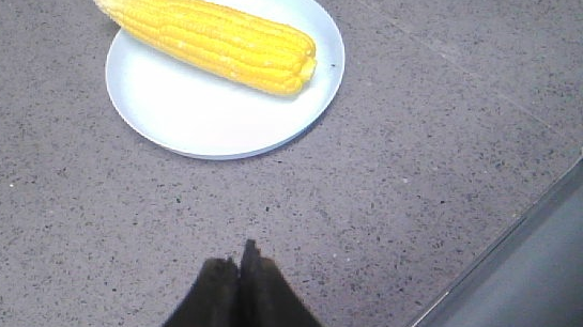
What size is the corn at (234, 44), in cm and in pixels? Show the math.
Real span ≈ 18.0 cm
Opposite edges: (97, 3), (314, 69)
Span in the image = √((314 − 97)² + (69 − 3)²) = 227 px
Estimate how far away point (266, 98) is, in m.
0.40
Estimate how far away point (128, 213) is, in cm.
35.9
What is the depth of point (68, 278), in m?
0.34
